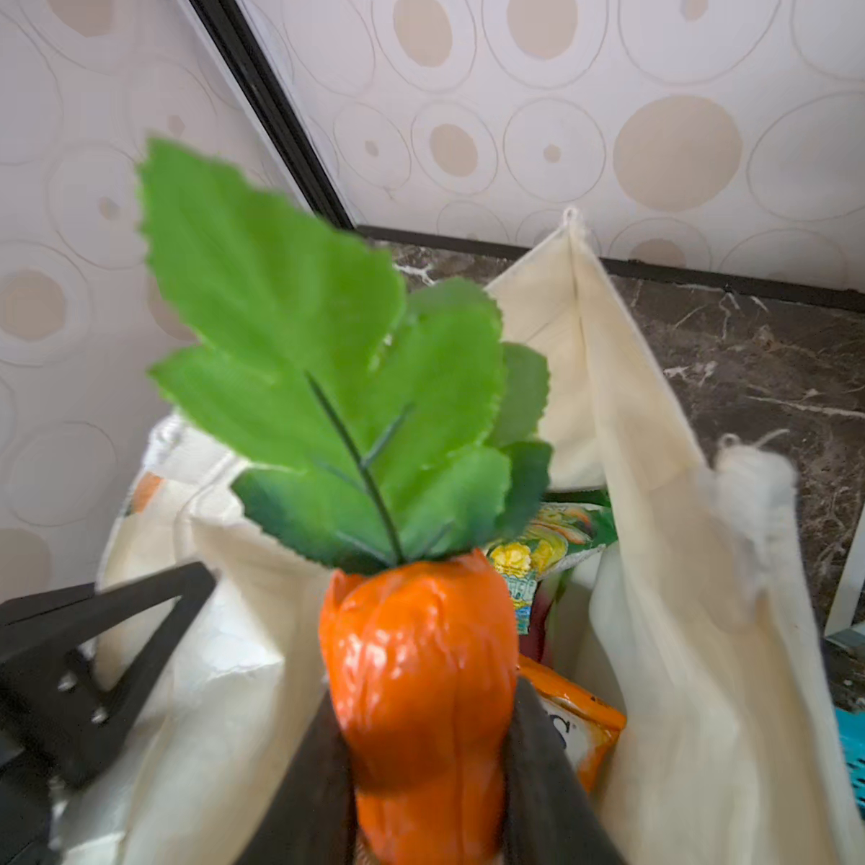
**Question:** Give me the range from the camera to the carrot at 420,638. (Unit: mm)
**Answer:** It's 69 millimetres away.

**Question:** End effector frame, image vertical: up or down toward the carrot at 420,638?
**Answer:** Camera frame says up.

